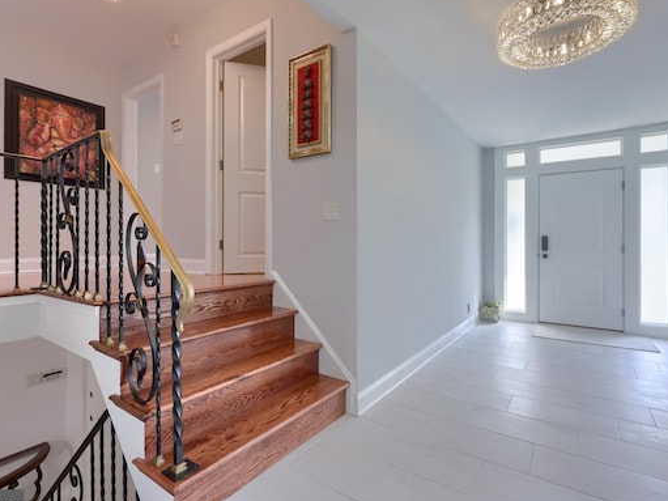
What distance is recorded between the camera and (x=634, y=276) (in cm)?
394

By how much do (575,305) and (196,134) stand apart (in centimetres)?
494

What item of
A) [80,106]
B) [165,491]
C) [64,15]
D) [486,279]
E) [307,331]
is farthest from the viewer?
[486,279]

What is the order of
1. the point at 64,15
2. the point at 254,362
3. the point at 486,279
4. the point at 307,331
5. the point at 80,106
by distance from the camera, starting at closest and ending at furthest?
the point at 254,362
the point at 307,331
the point at 64,15
the point at 80,106
the point at 486,279

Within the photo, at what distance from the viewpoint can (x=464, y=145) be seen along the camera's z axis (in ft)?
13.8

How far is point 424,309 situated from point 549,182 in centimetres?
286

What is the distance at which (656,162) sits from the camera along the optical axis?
12.3 feet

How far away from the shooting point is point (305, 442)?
2.00m

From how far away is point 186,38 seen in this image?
3.44 meters

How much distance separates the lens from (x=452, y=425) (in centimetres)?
211

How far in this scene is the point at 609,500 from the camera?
1.46m

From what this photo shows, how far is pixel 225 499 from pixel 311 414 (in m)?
0.59

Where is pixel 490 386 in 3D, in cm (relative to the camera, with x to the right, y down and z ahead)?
(123, 106, 264)

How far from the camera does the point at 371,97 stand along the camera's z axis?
7.73 ft

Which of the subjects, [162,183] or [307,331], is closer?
[307,331]

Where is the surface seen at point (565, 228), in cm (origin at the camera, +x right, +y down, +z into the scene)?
(307, -30, 434)

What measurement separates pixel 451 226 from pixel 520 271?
5.68ft

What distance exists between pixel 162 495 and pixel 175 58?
3.77 meters

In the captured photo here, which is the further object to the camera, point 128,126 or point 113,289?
point 128,126

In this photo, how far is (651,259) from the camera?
12.7 feet

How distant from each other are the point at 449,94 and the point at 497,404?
2705 millimetres

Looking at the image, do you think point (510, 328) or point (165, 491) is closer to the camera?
point (165, 491)

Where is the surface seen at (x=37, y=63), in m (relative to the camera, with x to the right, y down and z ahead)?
(-3.08, -1.96, 3.67)
